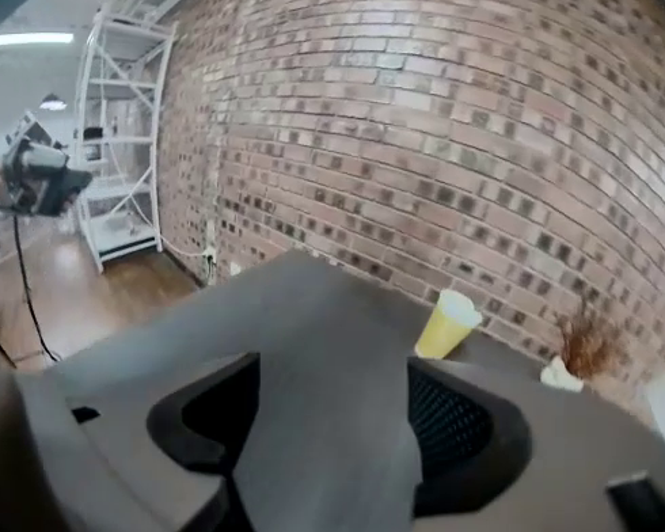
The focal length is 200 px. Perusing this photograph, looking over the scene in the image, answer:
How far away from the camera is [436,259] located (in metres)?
0.587

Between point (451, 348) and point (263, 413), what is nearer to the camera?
point (263, 413)

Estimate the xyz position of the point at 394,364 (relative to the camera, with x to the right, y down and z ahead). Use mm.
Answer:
(112, 178, 343)

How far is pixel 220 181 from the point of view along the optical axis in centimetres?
93.1

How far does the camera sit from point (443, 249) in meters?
0.567

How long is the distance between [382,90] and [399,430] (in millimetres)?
808

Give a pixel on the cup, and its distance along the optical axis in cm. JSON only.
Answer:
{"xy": [447, 325], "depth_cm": 31.9}

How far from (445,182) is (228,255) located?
1085 millimetres

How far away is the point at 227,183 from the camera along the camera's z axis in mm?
908

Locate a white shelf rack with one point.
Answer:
[121, 140]

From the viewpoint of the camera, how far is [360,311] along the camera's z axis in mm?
455

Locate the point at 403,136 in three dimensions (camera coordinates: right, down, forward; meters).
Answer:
(0.210, -0.377, 0.516)

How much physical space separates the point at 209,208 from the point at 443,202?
1153 millimetres

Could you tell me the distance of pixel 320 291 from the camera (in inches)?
19.16

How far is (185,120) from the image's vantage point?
3.089ft

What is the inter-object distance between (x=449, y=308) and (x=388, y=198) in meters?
0.392

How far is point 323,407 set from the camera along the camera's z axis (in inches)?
9.77

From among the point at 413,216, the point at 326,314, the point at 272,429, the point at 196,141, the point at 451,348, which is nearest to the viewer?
the point at 272,429

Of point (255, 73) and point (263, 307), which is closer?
point (263, 307)
